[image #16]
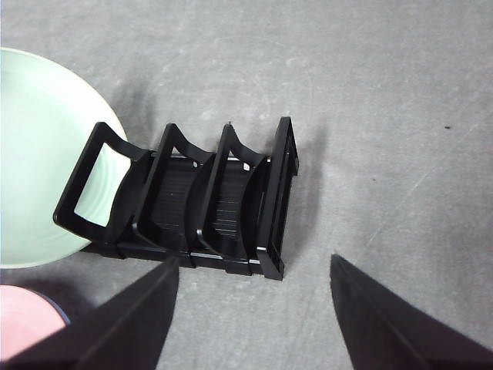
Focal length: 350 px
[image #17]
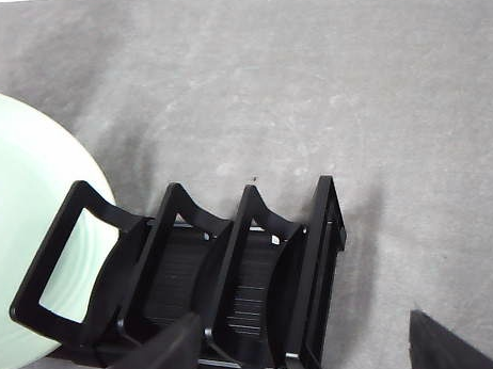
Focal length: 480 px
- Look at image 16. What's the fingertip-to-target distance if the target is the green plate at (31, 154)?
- 328 mm
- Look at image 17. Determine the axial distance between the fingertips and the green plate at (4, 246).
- 227 mm
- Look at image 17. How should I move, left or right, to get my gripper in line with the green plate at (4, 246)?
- left
